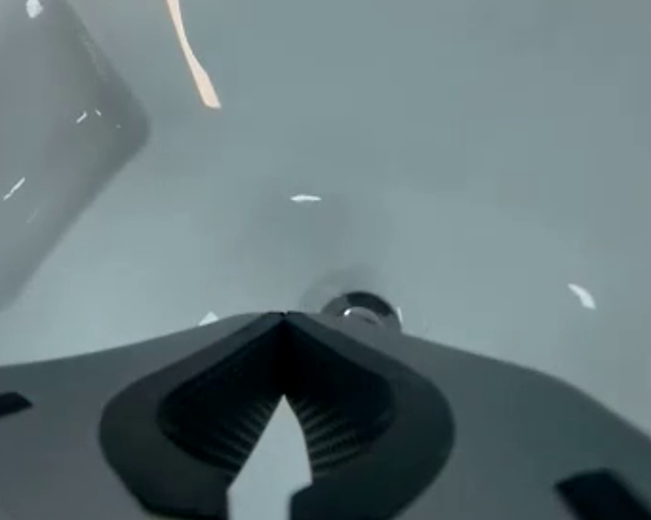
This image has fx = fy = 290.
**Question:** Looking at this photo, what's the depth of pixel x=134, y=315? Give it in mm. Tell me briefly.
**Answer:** The distance between the lens and pixel x=134, y=315 is 448 millimetres.

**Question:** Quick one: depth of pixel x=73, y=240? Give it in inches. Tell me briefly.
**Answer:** In camera coordinates, pixel x=73, y=240 has a depth of 15.7 inches.

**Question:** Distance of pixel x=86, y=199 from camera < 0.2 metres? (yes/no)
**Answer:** no

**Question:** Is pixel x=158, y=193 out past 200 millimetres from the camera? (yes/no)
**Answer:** yes

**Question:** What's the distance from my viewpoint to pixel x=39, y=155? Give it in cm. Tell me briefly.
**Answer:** The range from the camera to pixel x=39, y=155 is 31.6 centimetres.

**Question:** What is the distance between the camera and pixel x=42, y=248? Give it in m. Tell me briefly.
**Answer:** Measured from the camera, pixel x=42, y=248 is 0.389 metres away.

